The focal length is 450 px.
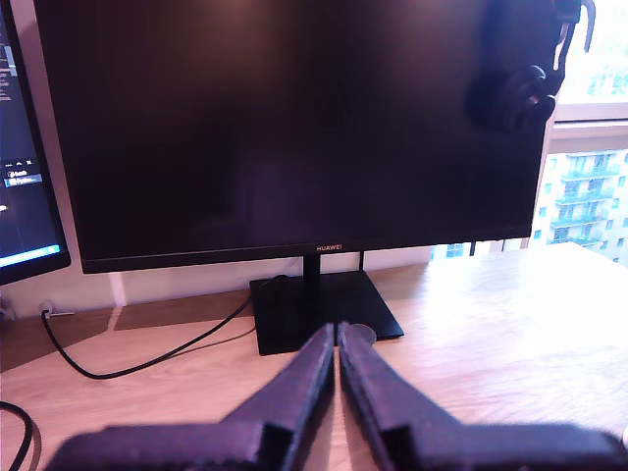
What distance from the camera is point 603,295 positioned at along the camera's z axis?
632 mm

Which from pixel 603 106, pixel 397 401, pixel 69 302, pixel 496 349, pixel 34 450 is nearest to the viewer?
pixel 397 401

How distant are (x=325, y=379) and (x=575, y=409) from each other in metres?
0.43

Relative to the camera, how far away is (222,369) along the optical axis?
0.49 metres

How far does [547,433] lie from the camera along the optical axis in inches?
2.17

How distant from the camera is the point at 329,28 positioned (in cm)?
42.6

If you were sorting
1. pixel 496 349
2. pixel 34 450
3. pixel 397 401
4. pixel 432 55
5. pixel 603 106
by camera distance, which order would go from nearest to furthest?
pixel 397 401 < pixel 34 450 < pixel 432 55 < pixel 496 349 < pixel 603 106

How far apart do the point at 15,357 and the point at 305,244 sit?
1.164ft

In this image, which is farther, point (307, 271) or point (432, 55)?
point (307, 271)

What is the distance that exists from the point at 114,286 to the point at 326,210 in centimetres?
32.3

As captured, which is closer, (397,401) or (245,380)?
(397,401)

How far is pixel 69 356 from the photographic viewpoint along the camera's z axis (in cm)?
51.3

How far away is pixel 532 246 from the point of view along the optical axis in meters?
0.79

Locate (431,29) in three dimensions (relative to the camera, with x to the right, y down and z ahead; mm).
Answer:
(118, -205, 447)

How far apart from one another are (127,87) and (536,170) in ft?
1.51

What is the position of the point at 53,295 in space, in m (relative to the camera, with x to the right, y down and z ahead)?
(-0.343, 0.080, 0.593)

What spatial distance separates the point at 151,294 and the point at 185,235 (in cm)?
19.7

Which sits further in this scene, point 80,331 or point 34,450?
point 80,331

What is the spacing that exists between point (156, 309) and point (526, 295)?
0.51 metres

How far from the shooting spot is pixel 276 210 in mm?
488

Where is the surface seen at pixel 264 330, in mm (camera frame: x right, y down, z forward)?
(-59, 116, 547)

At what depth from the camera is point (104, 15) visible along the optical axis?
38.6cm

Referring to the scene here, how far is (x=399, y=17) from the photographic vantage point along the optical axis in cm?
43.6
